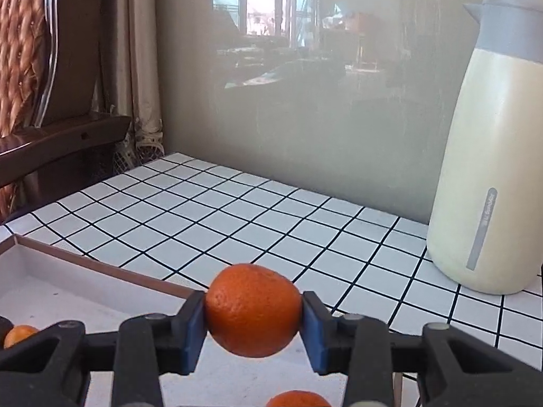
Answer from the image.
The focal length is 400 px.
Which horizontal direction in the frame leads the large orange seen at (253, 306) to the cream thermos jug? Right.
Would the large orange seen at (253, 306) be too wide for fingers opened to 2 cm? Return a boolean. True
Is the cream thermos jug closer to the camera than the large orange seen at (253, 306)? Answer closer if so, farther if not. Farther.
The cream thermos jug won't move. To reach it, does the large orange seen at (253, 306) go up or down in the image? Up.
